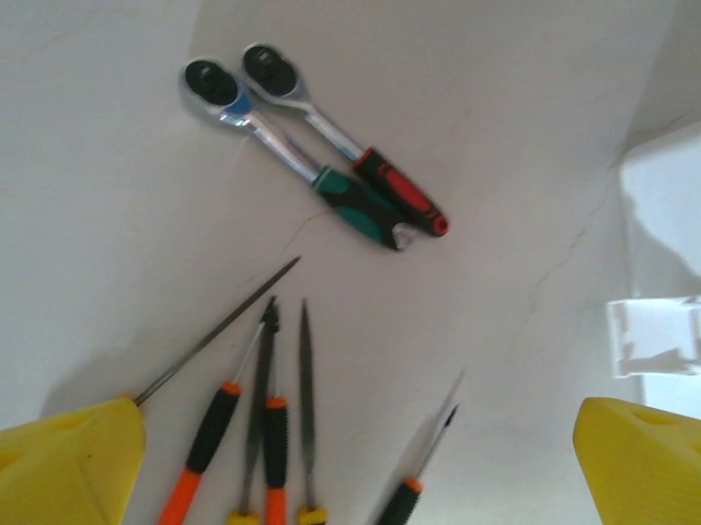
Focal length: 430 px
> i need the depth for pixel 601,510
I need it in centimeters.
8.4cm.
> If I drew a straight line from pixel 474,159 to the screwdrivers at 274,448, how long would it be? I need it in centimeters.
20.9cm.
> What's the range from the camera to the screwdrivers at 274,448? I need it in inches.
8.9in.
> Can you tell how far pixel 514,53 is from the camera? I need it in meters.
0.286m.
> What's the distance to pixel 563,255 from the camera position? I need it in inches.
11.4in.
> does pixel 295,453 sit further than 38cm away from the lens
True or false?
False.
